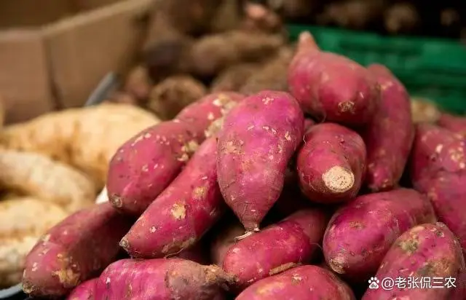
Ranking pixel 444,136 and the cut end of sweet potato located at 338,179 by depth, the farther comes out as pixel 444,136.
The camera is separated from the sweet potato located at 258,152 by 29 in.
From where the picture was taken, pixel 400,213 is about 29 in away.
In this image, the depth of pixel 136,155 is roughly 31 in.
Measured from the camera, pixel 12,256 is 38 in away.
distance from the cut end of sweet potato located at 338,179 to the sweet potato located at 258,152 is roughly 3 in
